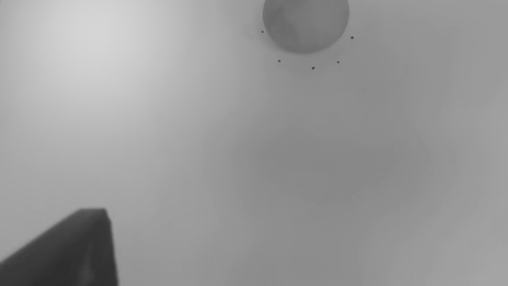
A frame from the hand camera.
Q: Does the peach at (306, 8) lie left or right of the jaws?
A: left
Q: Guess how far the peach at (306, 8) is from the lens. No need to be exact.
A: about 48 centimetres
